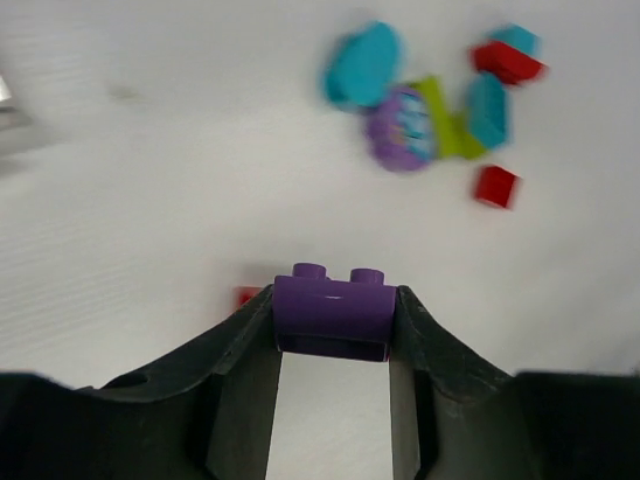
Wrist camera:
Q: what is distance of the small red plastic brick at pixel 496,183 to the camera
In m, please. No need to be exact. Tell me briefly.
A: 0.40 m or so.
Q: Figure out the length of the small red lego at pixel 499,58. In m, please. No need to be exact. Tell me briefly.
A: Roughly 0.06 m at its longest.
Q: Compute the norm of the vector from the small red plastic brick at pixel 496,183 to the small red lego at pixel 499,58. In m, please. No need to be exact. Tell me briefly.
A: Estimated: 0.10 m.
